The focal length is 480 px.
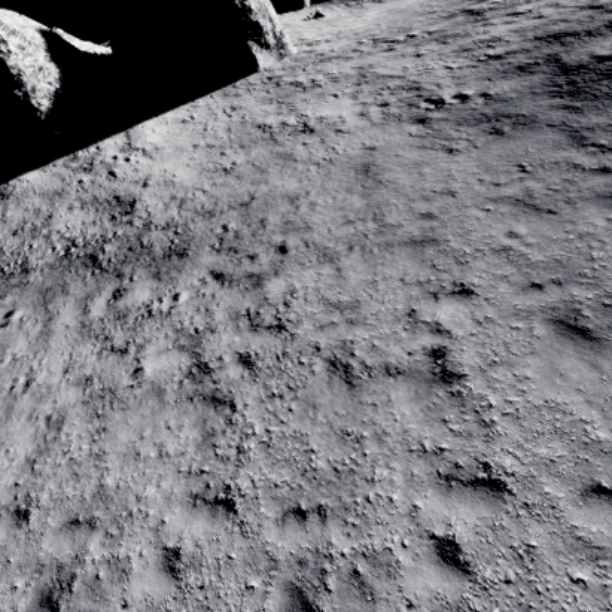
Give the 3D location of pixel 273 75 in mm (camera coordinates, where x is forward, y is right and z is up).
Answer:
(28689, -1847, 13821)

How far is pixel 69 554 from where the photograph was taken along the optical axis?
8.10 metres

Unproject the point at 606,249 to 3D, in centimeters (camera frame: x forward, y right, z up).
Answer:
(859, 574, 108)

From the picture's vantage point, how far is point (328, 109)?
20911 millimetres

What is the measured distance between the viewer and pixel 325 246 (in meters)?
12.7

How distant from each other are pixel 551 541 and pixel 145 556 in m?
5.85

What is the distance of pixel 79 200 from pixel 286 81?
12.9 metres

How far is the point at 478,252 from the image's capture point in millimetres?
10071

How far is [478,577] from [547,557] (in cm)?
83

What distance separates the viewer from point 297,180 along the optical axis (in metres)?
16.5

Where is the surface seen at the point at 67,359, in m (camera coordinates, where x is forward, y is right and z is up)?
(12.76, -6.01, -1.36)

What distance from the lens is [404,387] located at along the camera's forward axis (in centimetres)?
811

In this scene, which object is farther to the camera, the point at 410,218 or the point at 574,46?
the point at 574,46

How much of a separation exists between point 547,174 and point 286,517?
9.75m

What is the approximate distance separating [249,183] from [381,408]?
1195 centimetres

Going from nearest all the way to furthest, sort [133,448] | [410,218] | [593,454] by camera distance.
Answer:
[593,454] → [133,448] → [410,218]

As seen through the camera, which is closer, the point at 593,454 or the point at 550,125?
the point at 593,454

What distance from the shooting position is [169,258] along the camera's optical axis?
605 inches

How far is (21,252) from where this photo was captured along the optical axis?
18.8 m

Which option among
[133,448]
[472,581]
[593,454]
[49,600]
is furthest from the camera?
[133,448]

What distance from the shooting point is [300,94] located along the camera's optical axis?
78.5 ft

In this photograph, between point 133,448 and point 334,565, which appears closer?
point 334,565

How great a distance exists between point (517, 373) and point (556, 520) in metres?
2.40
